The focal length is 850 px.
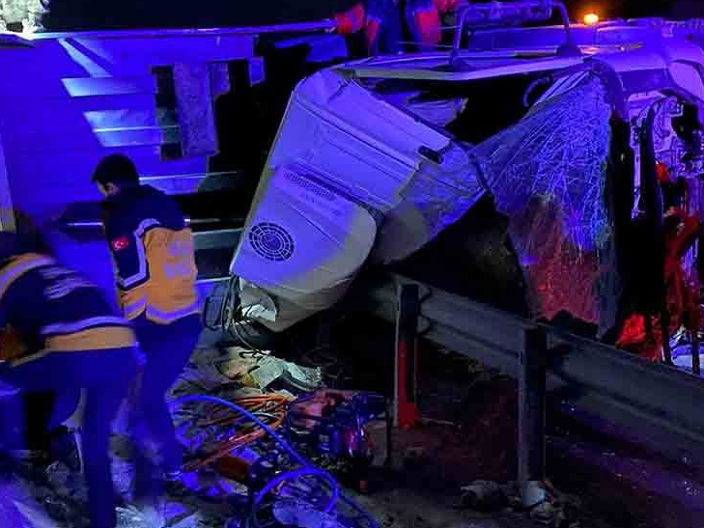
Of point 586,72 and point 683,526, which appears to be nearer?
point 683,526

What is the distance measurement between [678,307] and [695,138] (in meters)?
1.37

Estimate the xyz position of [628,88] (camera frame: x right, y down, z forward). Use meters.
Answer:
(1.71, -1.09, 5.33)

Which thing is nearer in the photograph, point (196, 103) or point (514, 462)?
point (514, 462)

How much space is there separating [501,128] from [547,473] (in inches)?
92.5

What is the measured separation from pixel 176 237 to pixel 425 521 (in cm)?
186

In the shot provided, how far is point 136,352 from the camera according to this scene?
145 inches

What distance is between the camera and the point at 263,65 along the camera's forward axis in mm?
7028

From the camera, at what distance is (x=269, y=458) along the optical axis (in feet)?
15.2

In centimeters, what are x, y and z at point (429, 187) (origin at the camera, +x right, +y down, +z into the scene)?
(47, -47, 523)

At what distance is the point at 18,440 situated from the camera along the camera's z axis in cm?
444

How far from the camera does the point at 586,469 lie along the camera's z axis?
497 centimetres

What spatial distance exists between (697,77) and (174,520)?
4622 mm

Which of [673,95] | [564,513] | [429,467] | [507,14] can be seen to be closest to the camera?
[564,513]

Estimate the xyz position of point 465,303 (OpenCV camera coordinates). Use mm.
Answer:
(640, 223, 4806)

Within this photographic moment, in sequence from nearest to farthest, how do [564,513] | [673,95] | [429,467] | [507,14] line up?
[564,513], [429,467], [673,95], [507,14]

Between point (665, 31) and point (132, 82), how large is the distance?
417 centimetres

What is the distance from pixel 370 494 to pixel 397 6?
4430mm

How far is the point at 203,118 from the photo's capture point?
6.65m

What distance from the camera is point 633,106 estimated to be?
5.50 m

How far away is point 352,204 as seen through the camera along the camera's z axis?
5.34 metres

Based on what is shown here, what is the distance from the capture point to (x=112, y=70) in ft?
21.1

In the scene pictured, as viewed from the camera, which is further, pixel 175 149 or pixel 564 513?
pixel 175 149
